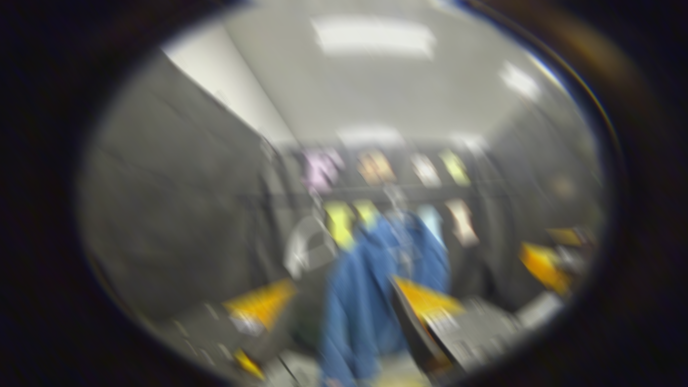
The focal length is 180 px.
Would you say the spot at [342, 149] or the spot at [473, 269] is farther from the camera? spot at [342, 149]
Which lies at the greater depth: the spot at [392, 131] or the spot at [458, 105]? spot at [392, 131]
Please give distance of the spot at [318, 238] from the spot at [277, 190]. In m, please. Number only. 0.50
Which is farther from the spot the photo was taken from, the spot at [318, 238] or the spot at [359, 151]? spot at [359, 151]
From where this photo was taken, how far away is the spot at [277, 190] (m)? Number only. 1.19
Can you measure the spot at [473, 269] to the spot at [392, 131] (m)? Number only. 2.72
